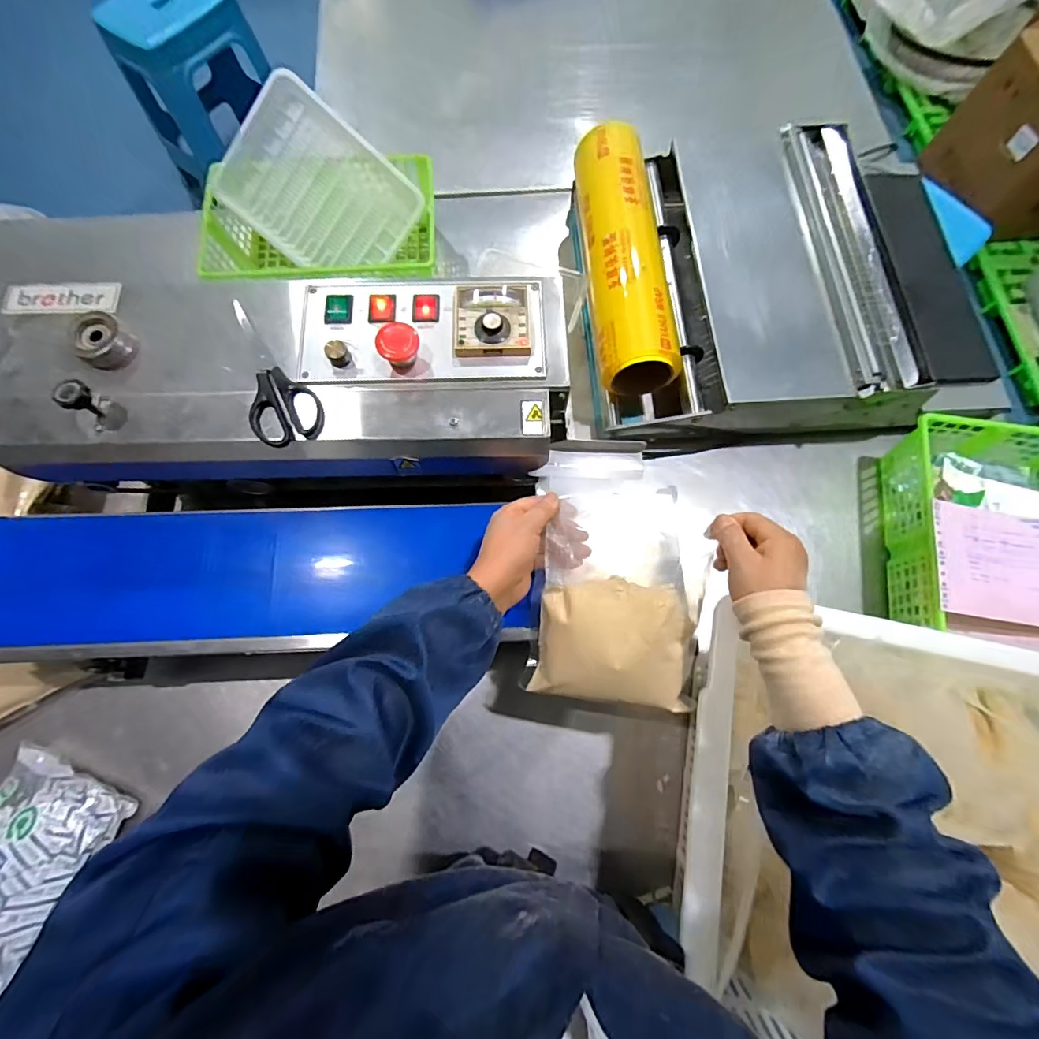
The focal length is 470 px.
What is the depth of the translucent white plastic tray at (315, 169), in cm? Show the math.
Edge pixels: (240, 125), (396, 252)
True size: about 30.1 cm
Size in the image = sqrt((396 - 240)^2 + (252 - 125)^2) = 201 px
Distance = focal length * true size / size in the image = 470 * 30.1 / 201 = 70.4 cm
